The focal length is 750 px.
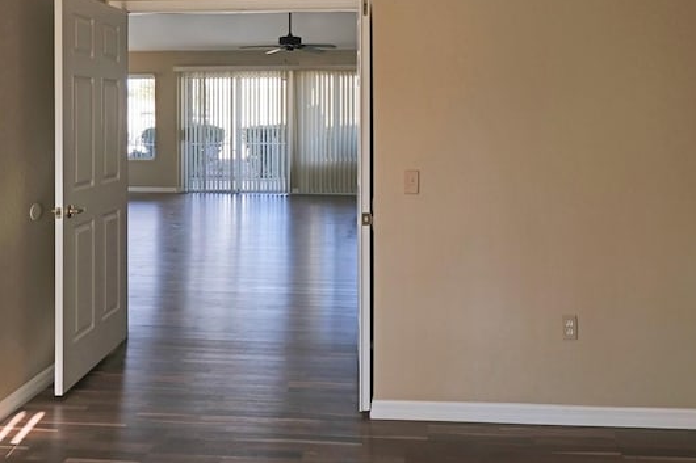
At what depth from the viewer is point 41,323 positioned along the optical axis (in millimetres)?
3751

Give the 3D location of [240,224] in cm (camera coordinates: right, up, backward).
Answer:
(-143, 9, -1010)

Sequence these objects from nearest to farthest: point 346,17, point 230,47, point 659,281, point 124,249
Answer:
point 659,281, point 124,249, point 346,17, point 230,47

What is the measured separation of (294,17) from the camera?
33.0 feet

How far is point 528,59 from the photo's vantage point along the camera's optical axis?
317cm

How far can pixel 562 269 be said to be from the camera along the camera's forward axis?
3.22 m

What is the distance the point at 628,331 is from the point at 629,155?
2.49 ft

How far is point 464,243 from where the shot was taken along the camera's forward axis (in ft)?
10.7

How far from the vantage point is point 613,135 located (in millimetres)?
3152

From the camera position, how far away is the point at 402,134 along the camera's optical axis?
3242 millimetres

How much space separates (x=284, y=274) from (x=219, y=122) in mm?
8424

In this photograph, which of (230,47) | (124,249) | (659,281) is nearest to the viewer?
(659,281)

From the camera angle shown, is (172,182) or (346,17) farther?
(172,182)

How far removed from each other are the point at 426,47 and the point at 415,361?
1.37 metres

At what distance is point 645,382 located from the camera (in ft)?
10.5

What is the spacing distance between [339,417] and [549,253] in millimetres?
1181

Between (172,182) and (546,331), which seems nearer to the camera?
(546,331)

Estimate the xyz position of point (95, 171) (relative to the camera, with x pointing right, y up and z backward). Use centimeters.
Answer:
(-130, 31, -391)

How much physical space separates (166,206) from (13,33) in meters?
8.97

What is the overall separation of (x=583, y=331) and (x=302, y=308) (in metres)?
2.57

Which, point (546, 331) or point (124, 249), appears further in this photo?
point (124, 249)

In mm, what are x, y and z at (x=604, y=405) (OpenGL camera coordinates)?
(1118, -761, -3235)

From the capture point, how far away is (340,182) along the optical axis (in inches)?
564
